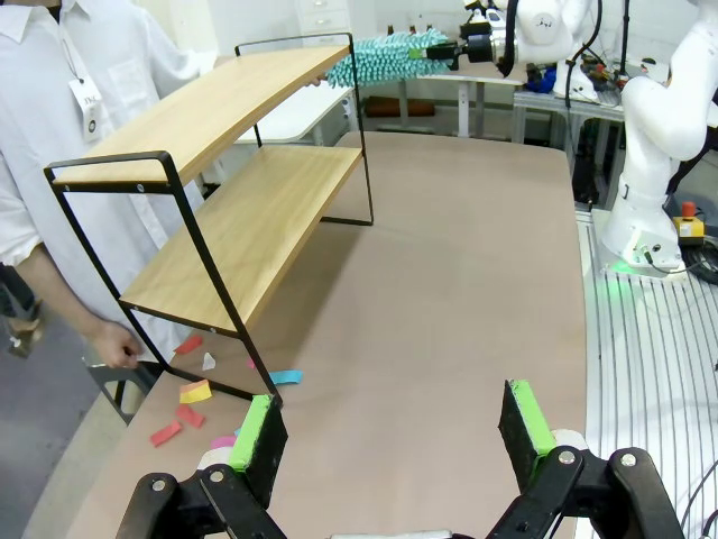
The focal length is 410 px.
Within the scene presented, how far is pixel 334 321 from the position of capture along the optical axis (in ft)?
2.006

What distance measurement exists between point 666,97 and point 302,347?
0.756m

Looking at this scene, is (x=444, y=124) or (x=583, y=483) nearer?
(x=583, y=483)

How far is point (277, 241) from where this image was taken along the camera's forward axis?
0.502 metres

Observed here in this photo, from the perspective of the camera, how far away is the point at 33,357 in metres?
1.732

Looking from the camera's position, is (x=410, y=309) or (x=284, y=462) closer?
(x=284, y=462)

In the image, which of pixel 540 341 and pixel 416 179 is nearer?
pixel 540 341

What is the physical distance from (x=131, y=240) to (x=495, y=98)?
3167 mm

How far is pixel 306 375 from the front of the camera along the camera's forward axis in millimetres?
545

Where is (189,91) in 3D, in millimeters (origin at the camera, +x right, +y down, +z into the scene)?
(-233, -247, 470)

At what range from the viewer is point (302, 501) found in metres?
0.415

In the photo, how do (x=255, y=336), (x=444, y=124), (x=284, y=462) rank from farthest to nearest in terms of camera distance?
1. (x=444, y=124)
2. (x=255, y=336)
3. (x=284, y=462)

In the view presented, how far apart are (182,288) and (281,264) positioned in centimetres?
12.6

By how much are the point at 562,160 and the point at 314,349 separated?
0.752 m

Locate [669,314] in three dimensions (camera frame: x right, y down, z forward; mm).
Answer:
(644, 80, 686)

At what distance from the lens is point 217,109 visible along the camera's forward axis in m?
0.388

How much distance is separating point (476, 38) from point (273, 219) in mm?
589

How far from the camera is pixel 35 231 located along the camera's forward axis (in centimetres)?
52.2

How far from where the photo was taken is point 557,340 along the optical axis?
0.533 m

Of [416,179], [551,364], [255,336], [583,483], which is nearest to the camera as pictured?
[583,483]

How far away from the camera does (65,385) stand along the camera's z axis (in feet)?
5.169

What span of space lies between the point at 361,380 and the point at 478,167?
23.36 inches

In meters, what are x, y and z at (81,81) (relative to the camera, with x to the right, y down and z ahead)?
(-0.458, -0.317, 0.492)
